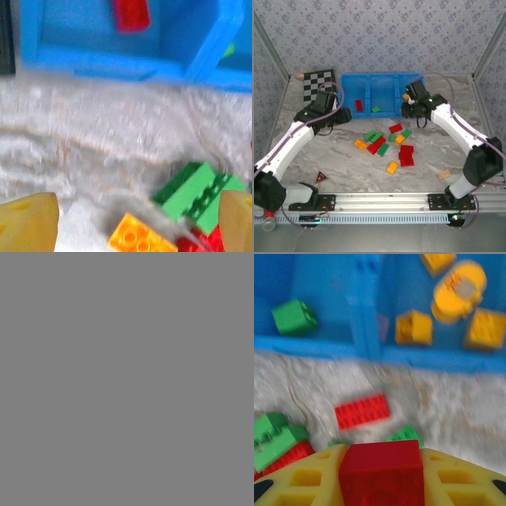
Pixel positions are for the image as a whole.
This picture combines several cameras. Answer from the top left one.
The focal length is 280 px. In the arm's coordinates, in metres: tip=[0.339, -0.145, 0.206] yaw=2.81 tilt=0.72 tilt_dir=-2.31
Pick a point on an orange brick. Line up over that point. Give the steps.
Orange brick: pixel (143, 242)
Where the gripper would land: (72, 175)
Error right in the image ≈ 0.065 m
Error up in the image ≈ -0.061 m
Image right, in the arm's axes = (cos(yaw), sin(yaw)) = (cos(2.81), sin(2.81)) = (-0.946, 0.326)
Image up, in the arm's axes = (-sin(yaw), cos(yaw)) = (-0.326, -0.946)
Move = error right × image right + error up × image up = 0.065 × (-0.946, 0.326) + (-0.061) × (-0.326, -0.946) = (-0.042, 0.079) m
New position = tip + move = (0.339, -0.145) + (-0.042, 0.079) = (0.297, -0.066) m
Distance to move = √((-0.042)² + 0.079²) = 0.089 m
Lined up before moving (within 0.02 m)? 0.089 ≥ 0.02, so no
